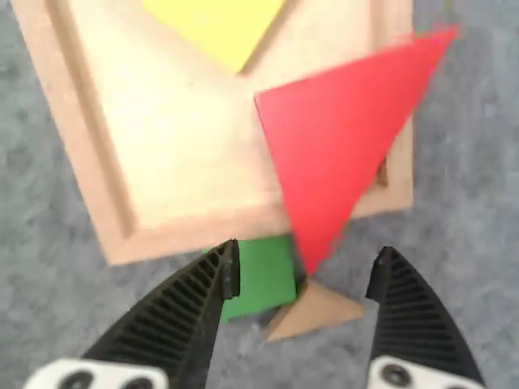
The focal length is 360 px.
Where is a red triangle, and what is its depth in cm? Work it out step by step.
Pixel: (341, 138)
Opposite edges: (277, 87), (387, 152)
Apparent size = √((387 − 277)² + (152 − 87)²) = 128 px
True size ≈ 4.4 cm
Distance from the camera = focal length × true size ÷ apparent size = 360 × 4.4 ÷ 128 = 12.4 cm
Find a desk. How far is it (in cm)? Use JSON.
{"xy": [49, 308], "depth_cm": 15.3}
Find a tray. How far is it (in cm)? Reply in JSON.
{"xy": [186, 231], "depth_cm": 13.9}
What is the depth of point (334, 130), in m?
0.123
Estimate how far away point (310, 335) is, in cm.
17.5
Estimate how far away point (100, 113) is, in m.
0.126
